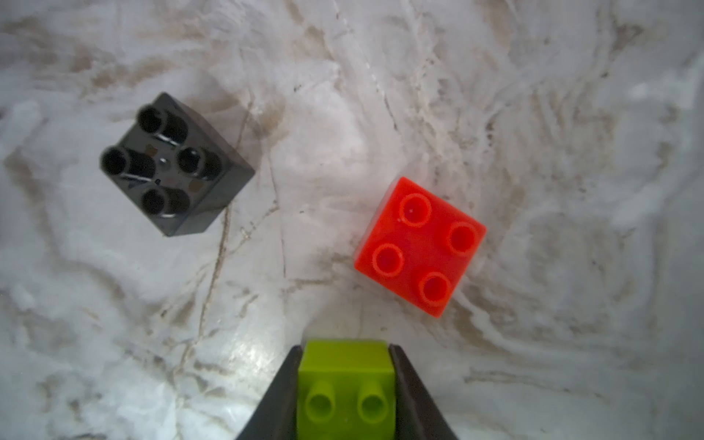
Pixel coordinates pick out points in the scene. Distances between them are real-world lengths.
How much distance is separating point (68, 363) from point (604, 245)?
218 mm

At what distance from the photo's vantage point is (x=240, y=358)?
0.324ft

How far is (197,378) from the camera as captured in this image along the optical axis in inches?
3.90

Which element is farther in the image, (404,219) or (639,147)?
(639,147)

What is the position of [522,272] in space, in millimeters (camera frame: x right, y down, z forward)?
(69, 20, 97)

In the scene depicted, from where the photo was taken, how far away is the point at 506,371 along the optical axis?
0.319 ft

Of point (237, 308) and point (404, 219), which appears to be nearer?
point (404, 219)

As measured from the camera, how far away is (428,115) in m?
0.096

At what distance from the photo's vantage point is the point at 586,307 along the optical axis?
0.317 feet

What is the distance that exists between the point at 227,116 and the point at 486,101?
0.101m

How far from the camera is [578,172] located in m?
0.096

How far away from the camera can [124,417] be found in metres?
0.100

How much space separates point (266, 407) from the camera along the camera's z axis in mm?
66

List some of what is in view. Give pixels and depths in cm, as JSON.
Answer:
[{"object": "red brick", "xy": [421, 245], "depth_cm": 7.7}, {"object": "black brick", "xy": [178, 168], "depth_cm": 7.5}, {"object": "lime brick", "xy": [344, 385], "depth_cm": 7.5}]

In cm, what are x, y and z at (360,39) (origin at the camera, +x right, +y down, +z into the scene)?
(0.6, -6.5, 9.6)

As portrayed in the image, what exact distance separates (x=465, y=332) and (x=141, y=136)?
0.131 m

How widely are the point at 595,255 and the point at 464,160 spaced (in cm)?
6.2

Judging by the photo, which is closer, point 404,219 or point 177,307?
point 404,219
